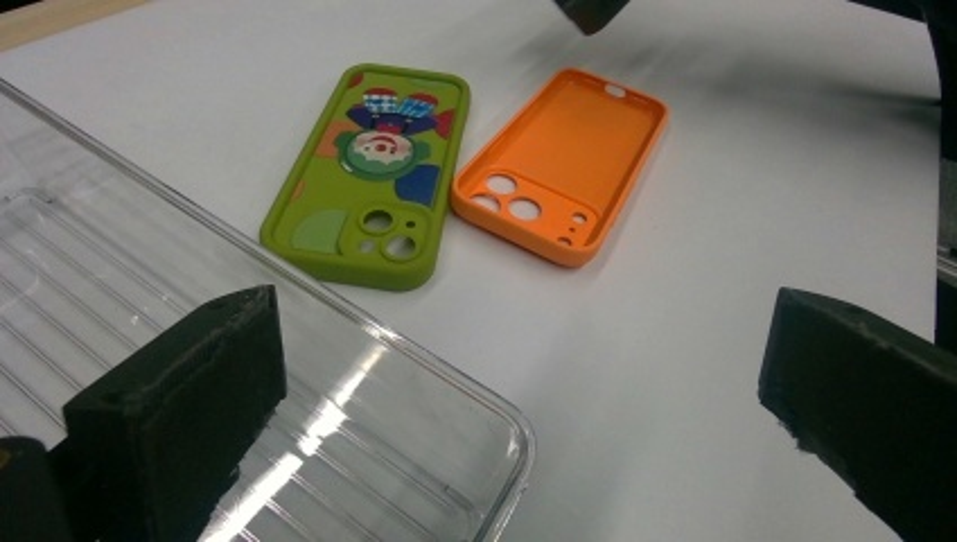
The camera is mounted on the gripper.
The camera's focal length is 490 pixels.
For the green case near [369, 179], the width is 0.076m.
